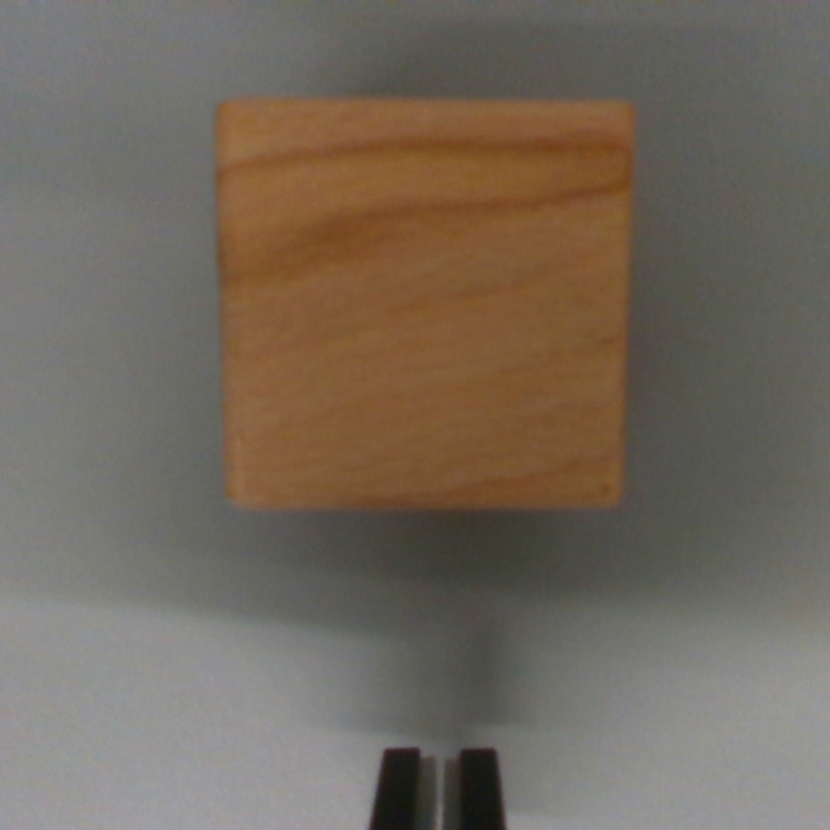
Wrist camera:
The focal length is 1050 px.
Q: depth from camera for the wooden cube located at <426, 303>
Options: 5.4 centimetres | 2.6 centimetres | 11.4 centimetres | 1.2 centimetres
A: 11.4 centimetres
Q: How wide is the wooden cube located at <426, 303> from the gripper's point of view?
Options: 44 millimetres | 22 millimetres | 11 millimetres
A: 44 millimetres
